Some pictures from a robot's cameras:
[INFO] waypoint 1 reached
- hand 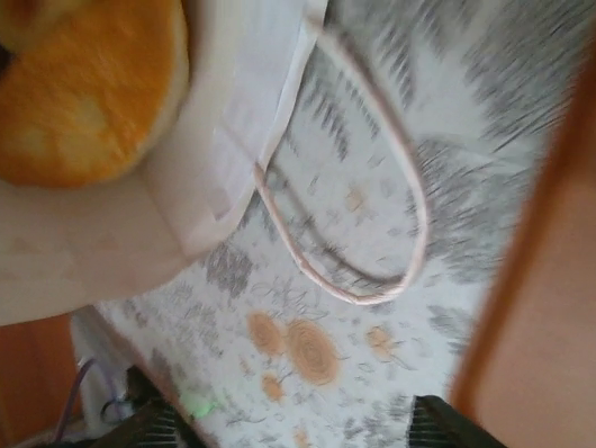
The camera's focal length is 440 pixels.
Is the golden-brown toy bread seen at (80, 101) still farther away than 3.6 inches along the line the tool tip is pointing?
yes
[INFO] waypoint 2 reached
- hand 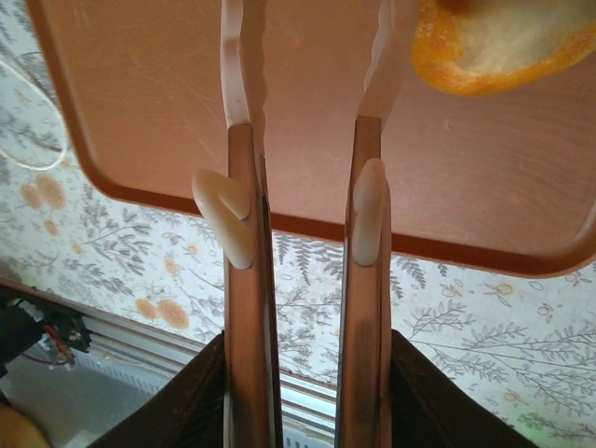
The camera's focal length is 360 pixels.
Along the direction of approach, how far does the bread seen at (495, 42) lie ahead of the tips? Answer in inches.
3.0
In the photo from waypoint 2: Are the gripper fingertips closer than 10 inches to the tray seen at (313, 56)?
yes
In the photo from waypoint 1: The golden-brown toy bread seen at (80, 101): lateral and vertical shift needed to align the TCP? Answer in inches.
4.0 left, 2.0 up
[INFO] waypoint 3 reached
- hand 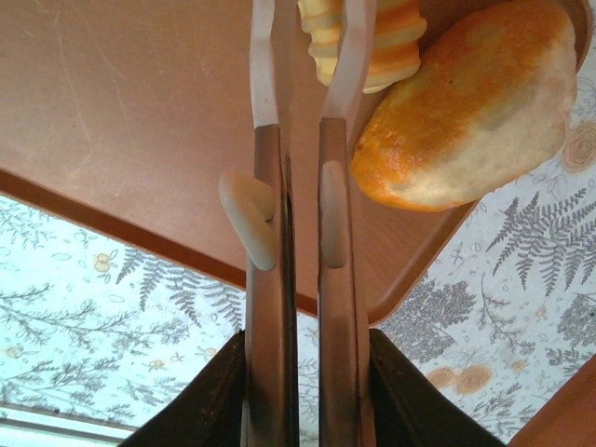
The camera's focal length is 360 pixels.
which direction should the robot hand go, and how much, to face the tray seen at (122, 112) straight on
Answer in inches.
4.0 left, 1.5 up
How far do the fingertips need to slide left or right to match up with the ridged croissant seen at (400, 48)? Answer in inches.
2.0 right
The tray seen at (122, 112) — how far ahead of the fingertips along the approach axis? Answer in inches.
5.4
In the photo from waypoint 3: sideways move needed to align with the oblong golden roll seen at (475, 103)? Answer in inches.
3.3 right
